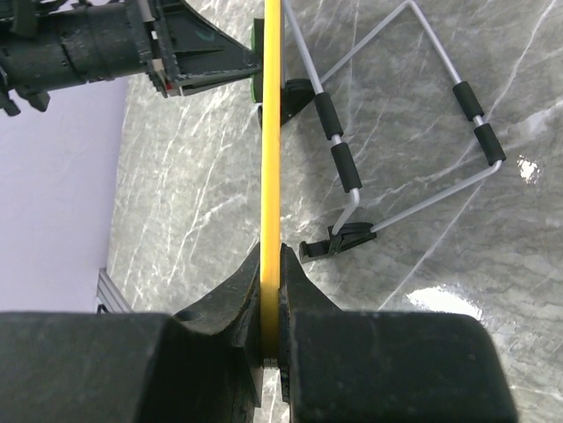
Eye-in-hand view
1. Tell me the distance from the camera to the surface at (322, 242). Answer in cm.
About 31.8cm.
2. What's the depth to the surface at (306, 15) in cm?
About 35.0cm.
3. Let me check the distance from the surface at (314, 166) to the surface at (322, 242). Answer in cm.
About 7.5cm.
